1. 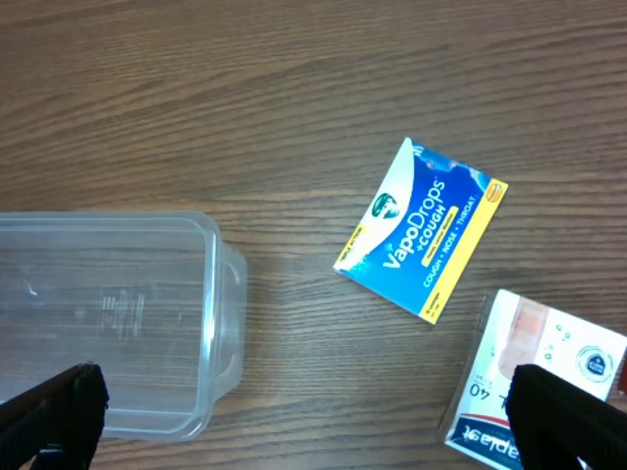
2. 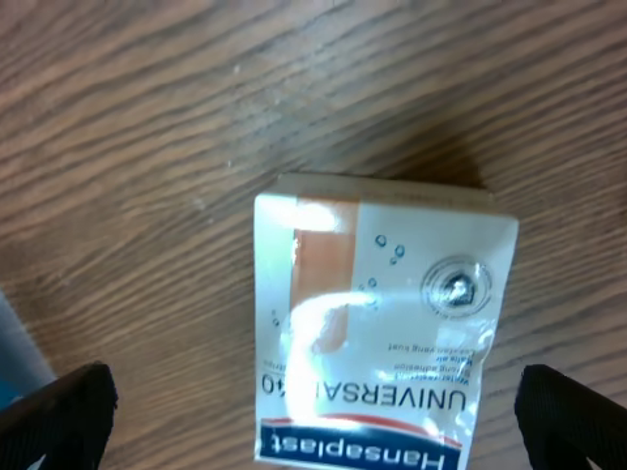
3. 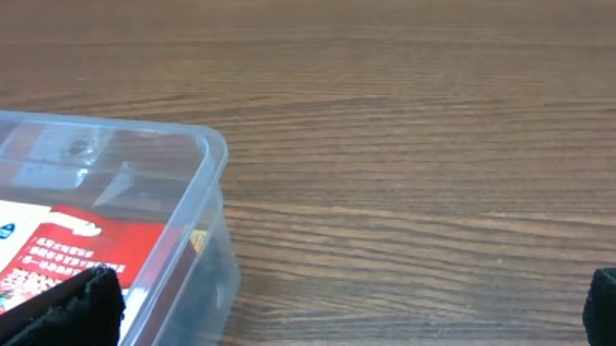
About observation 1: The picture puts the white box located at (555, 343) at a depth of 26 cm.
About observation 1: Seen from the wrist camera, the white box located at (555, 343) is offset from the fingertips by 16 cm to the right.
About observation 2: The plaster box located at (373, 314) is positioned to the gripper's right.
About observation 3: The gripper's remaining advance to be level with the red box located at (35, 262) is 12 cm.
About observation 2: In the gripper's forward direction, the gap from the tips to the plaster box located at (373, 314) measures 4 cm.
